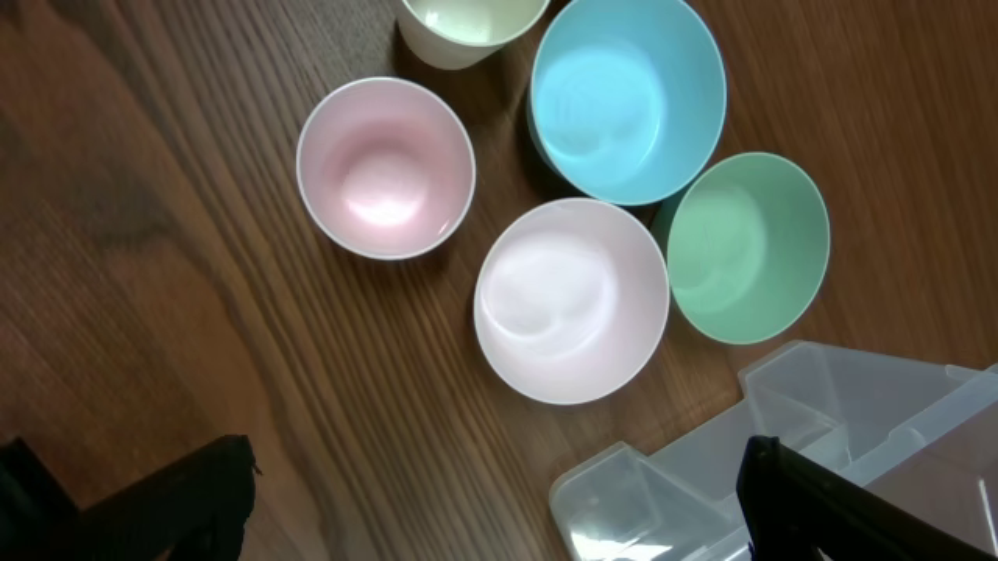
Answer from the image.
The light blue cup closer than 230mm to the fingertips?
no

